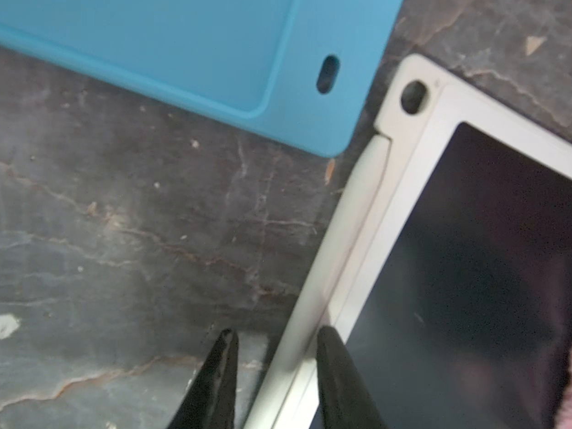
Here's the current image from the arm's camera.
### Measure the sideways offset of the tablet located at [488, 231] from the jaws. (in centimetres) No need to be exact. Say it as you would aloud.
seven centimetres right

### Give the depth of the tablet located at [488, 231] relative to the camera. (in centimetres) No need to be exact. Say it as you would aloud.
nine centimetres

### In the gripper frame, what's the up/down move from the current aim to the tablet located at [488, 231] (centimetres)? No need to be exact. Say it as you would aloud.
three centimetres up

